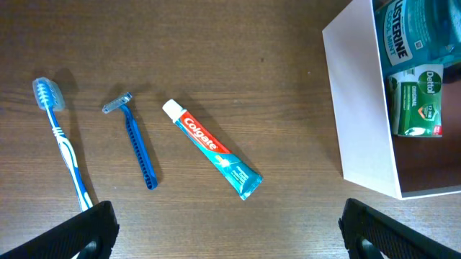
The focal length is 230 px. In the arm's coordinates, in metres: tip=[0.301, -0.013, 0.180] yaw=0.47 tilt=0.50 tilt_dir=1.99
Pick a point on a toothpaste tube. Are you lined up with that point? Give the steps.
Toothpaste tube: pixel (243, 179)
Going straight down, the gripper lands at: (225, 165)
Offset right in the picture ≈ 0.021 m
Offset up in the picture ≈ -0.016 m
Picture right, in the arm's axes = (cos(yaw), sin(yaw)) = (cos(0.47), sin(0.47)) = (0.892, 0.453)
Picture up, in the arm's axes = (-sin(yaw), cos(yaw)) = (-0.453, 0.892)
Move = offset right × picture right + offset up × picture up = 0.021 × (0.892, 0.453) + (-0.016) × (-0.453, 0.892) = (0.026, -0.005) m
Goal = tip + move = (0.301, -0.013) + (0.026, -0.005) = (0.327, -0.018) m
Distance to move = √(0.026² + (-0.005)²) = 0.026 m
Lined up (within 0.02 m)? 0.026 ≥ 0.02, so no
